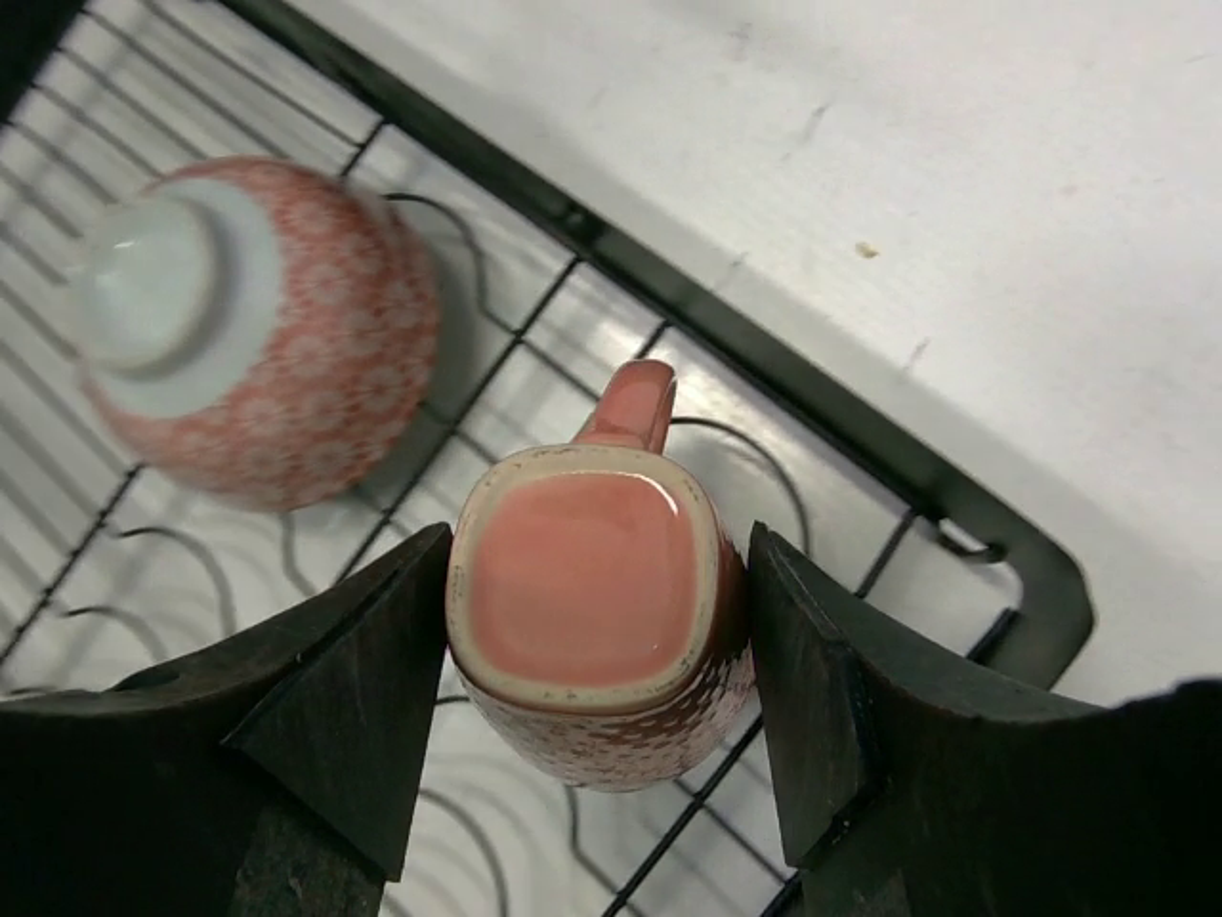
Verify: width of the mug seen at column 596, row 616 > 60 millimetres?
no
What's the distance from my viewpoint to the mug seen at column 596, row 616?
About 0.116 metres.
